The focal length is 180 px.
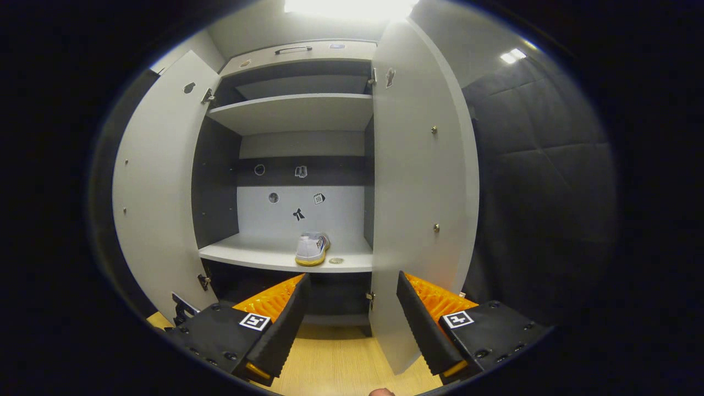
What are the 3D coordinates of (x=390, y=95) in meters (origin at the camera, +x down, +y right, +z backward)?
(-0.201, 0.062, -0.240)

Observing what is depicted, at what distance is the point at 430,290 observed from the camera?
0.11 m

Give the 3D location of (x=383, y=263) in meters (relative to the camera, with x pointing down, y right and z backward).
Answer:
(0.124, 0.054, -0.293)

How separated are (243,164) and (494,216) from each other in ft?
3.78

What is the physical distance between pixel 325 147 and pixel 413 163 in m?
0.49

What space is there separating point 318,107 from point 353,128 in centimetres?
20.1

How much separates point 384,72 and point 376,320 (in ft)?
1.90

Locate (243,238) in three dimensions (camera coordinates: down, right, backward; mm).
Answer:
(146, -388, -525)

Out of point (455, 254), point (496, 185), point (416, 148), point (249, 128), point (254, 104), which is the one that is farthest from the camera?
point (496, 185)

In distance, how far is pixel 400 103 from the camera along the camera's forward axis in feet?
0.68

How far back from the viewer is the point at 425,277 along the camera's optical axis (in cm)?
15.2

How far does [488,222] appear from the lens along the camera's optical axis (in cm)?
70.4

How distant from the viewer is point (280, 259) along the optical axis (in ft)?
1.27

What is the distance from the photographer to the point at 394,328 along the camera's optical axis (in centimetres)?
20.7

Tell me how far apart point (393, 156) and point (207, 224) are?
0.54 m

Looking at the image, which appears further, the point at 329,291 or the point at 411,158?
the point at 329,291

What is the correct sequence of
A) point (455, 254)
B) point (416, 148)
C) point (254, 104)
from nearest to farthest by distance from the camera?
point (455, 254), point (416, 148), point (254, 104)

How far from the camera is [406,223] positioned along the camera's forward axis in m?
0.21

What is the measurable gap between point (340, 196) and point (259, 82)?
56.2 cm

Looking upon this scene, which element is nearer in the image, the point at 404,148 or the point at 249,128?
the point at 404,148

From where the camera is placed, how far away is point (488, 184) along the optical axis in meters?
0.69

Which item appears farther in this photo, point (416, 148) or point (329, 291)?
point (329, 291)

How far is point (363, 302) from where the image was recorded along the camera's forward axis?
1.473 ft
